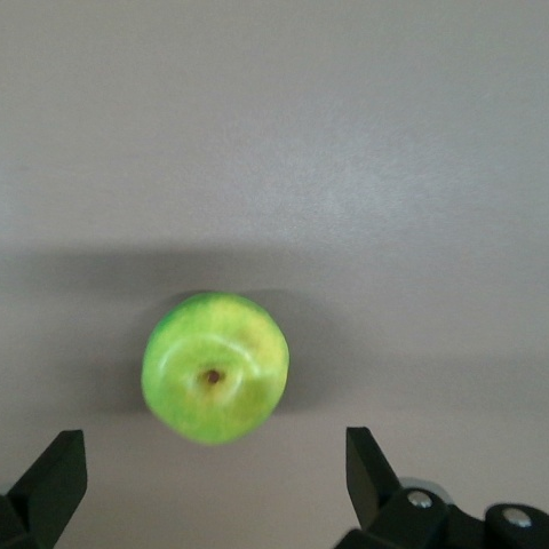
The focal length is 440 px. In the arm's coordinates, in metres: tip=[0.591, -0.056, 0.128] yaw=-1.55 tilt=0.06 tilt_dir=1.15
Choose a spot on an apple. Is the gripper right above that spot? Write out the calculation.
Apple: at (215, 357)
Where the gripper would land: (229, 382)
Offset right in the image ~ -0.007 m
Offset up in the image ~ 0.013 m
Image right, in the arm's axes = (cos(yaw), sin(yaw)) = (cos(-1.55), sin(-1.55)) = (0.021, -1.000)
Image up, in the arm's axes = (-sin(yaw), cos(yaw)) = (1.000, 0.021)
Move = offset right * image right + offset up * image up = -0.007 * (0.021, -1.000) + 0.013 * (1.000, 0.021) = (0.013, 0.007) m
Target = tip + move = (0.591, -0.056) + (0.013, 0.007) = (0.604, -0.049) m
Length of the move = sqrt(0.013**2 + 0.007**2) = 0.015 m
Lined up (within 0.02 m)? 0.015 < 0.02, so yes
